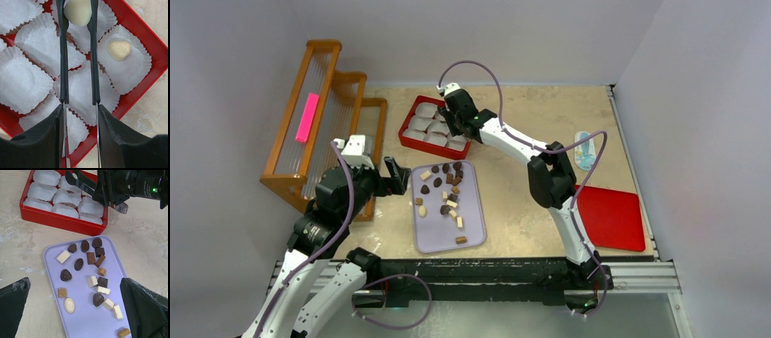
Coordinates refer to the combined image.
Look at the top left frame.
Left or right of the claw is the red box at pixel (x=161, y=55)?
Right.
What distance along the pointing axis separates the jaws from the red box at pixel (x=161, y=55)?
3 in.
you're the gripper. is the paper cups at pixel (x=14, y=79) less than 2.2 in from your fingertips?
No.
